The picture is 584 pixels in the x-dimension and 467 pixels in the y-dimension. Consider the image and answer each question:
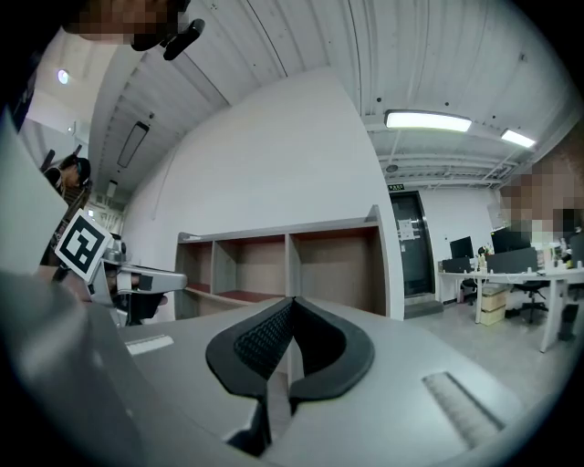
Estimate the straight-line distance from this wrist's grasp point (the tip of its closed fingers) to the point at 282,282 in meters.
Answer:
0.424

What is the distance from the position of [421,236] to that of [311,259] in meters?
3.578

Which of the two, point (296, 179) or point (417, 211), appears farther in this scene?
point (417, 211)

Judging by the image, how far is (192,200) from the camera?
84.4 centimetres

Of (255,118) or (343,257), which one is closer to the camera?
(343,257)

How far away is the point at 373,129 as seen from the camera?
138.3 cm

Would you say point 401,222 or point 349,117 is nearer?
point 349,117

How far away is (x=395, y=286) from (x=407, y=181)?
3.231 metres

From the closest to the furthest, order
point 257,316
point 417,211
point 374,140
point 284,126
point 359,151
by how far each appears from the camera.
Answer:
point 257,316 → point 359,151 → point 284,126 → point 374,140 → point 417,211

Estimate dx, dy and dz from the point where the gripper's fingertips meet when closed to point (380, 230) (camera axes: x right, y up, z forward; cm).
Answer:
(22.4, 5.3, 20.6)

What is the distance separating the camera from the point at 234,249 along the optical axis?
1.910 ft

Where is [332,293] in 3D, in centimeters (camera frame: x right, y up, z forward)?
(12.9, -21.3, 43.2)

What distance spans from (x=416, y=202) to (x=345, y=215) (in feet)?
12.184

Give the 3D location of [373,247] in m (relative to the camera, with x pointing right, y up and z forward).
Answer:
(0.241, -0.053, 0.383)

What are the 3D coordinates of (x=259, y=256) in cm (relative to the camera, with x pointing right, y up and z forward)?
(-14.5, -11.1, 55.9)

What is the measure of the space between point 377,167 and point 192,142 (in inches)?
71.96

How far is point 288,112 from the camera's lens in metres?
0.742

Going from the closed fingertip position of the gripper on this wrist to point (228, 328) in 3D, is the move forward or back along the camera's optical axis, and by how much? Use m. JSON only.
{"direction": "back", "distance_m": 0.045}

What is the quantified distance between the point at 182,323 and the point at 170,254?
1.147 metres

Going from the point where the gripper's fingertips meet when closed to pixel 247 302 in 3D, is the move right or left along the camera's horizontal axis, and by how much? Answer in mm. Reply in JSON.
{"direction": "left", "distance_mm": 138}

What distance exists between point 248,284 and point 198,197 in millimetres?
702

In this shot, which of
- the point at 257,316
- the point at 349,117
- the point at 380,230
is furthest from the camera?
the point at 349,117

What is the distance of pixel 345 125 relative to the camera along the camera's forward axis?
57.6cm

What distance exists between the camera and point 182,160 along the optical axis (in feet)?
3.790

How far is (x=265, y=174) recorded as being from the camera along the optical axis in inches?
25.60

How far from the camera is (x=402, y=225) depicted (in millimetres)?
2767

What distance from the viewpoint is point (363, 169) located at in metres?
0.495
